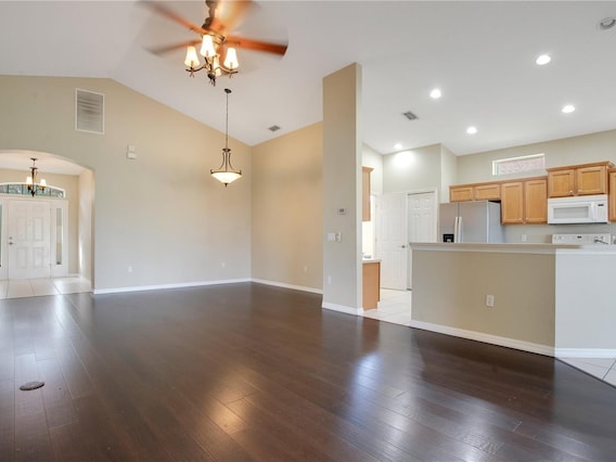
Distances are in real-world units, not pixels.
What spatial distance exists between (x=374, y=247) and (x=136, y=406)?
20.7 ft

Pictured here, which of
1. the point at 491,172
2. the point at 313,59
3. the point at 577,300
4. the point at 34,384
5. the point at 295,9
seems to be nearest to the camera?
the point at 34,384

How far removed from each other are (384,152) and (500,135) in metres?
2.32

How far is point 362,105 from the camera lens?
5727 millimetres

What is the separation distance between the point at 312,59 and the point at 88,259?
279 inches

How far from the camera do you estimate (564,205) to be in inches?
228

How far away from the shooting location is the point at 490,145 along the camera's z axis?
22.6 ft

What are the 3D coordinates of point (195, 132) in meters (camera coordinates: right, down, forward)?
(-2.63, -2.29, 7.65)

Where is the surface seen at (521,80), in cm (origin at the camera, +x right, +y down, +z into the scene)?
(297, -209, 472)

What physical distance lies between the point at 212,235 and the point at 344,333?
16.2ft

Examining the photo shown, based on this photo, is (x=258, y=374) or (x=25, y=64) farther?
(x=25, y=64)

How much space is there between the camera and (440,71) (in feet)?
15.4

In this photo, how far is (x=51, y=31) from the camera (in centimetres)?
452

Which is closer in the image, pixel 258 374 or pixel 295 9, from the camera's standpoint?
pixel 258 374

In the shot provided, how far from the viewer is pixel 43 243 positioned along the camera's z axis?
9116 mm

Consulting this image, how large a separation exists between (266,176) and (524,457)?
7.19 m

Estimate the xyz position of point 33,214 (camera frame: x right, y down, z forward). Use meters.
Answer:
(-7.63, -0.46, 8.92)

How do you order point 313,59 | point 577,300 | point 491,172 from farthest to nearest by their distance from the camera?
point 491,172, point 313,59, point 577,300

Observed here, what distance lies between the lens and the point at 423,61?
178 inches

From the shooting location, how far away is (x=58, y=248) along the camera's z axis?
9.37 m

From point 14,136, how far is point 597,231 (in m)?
10.0

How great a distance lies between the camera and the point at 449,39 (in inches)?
161

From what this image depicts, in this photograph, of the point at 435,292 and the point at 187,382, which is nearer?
the point at 187,382
